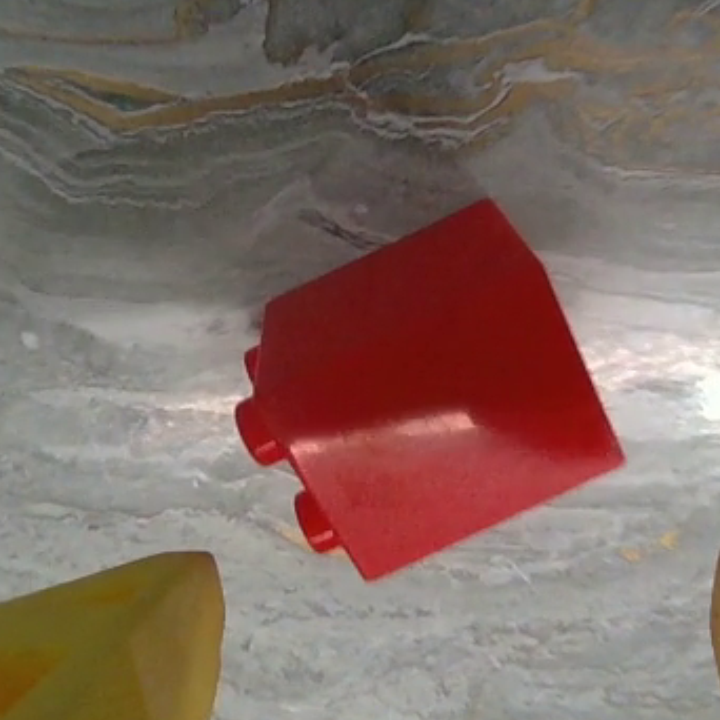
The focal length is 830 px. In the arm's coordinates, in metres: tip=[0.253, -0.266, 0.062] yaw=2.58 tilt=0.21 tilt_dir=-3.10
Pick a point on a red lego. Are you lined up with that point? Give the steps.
Red lego: at (432, 390)
Going straight down, the gripper lands at: (444, 519)
Error right in the image ≈ -0.001 m
Error up in the image ≈ 0.018 m
Image right, in the arm's axes = (cos(yaw), sin(yaw)) = (cos(2.58), sin(2.58)) = (-0.846, 0.533)
Image up, in the arm's axes = (-sin(yaw), cos(yaw)) = (-0.533, -0.846)
Move = error right × image right + error up × image up = -0.001 × (-0.846, 0.533) + 0.018 × (-0.533, -0.846) = (-0.009, -0.016) m
Goal = tip + move = (0.253, -0.266) + (-0.009, -0.016) = (0.244, -0.282) m
Length of the move = √((-0.009)² + (-0.016)²) = 0.018 m
Lined up (within 0.02 m)? 0.018 < 0.02, so yes
